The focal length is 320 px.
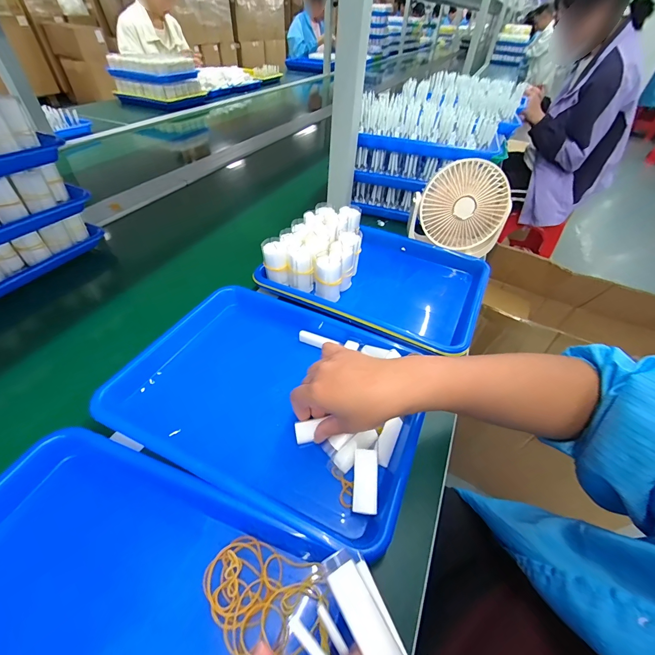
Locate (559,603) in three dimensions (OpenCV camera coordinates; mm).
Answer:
(165, 196, 228)

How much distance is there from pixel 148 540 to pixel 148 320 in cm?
51.7

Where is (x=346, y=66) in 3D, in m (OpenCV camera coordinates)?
(0.031, -0.410, 0.502)

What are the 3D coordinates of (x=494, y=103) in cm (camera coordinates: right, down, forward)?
(39.7, -53.5, 76.3)

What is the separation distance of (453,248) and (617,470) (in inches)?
16.97

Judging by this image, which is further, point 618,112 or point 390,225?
point 618,112

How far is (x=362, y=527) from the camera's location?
0.932 ft

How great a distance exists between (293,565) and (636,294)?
95.7 cm

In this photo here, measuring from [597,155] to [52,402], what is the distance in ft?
5.540

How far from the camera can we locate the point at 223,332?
0.458m

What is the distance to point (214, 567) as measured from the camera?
10.48 inches

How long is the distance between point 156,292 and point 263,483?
1.789 feet

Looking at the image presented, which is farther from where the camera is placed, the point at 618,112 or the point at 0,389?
the point at 618,112

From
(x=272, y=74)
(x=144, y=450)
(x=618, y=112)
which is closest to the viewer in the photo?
(x=144, y=450)

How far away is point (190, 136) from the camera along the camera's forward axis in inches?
55.47

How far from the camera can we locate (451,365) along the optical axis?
0.290 metres

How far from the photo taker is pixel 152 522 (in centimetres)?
29.1

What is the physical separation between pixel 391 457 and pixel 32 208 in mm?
611

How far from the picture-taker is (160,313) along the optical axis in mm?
714

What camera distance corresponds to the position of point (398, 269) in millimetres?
615

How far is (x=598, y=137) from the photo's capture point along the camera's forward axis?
1055mm

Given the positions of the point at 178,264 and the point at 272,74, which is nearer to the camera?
the point at 178,264

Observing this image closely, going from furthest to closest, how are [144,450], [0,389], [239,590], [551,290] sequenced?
1. [551,290]
2. [0,389]
3. [144,450]
4. [239,590]
